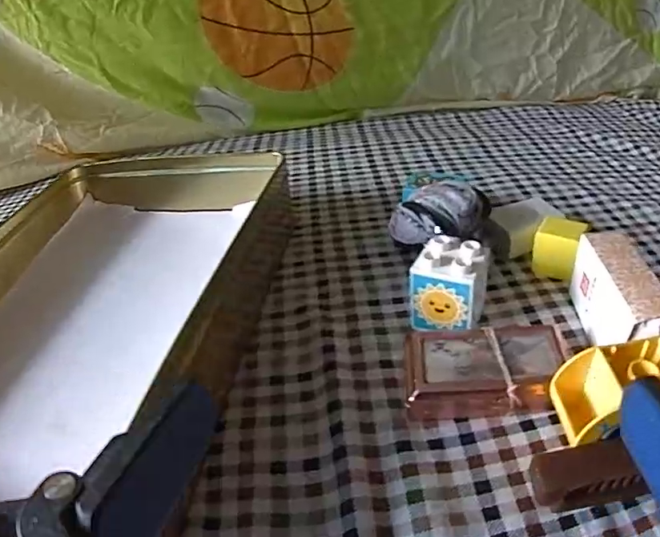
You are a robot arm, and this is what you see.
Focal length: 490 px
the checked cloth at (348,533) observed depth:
0.157 m.
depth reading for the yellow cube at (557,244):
0.258 m.
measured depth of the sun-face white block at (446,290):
0.227 m.
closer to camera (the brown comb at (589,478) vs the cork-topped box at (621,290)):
The brown comb.
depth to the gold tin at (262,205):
0.282 m.
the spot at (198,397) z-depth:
0.104 m.
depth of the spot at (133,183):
0.374 m.
